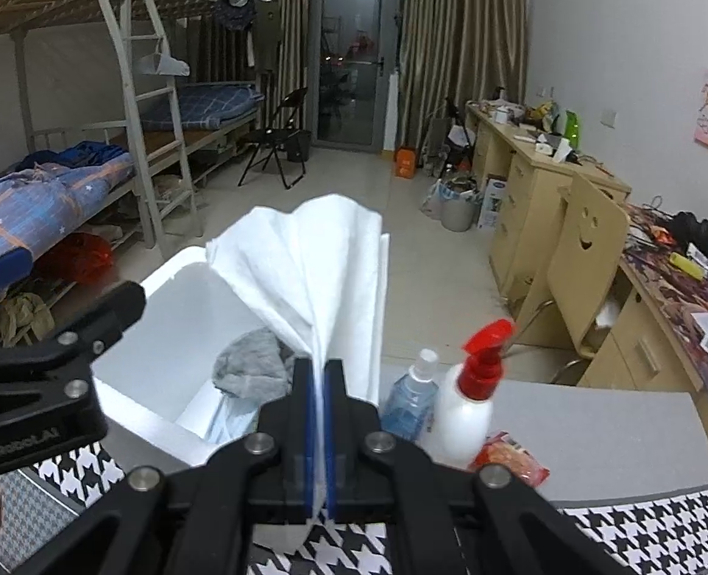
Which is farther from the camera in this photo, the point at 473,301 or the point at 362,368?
the point at 473,301

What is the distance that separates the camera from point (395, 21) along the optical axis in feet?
9.486

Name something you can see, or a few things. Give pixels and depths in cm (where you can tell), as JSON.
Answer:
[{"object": "folded white tissue", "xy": [317, 273], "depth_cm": 13.6}, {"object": "pump bottle", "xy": [469, 401], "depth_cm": 22.4}, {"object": "red packet", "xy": [512, 458]}, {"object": "small clear bottle", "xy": [411, 407]}]

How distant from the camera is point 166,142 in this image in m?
2.026

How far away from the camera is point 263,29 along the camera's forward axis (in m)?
2.599

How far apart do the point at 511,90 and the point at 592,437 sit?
348.0 cm

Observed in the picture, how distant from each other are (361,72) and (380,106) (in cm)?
39.4

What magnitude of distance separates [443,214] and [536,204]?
928 mm

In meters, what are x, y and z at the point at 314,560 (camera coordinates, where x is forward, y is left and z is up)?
(0.246, 0.026, -0.225)

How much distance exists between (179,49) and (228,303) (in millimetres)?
3916

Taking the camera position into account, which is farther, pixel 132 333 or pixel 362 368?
pixel 132 333

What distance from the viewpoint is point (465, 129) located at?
271.1 centimetres

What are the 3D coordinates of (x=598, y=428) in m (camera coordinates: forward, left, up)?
(0.365, -0.304, -0.174)

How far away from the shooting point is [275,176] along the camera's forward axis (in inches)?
116.60

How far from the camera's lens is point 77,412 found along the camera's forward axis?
0.261 ft

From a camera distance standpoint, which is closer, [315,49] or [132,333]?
[132,333]

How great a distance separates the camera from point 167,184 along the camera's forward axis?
203.0cm

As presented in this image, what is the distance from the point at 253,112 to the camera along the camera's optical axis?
305.8 centimetres
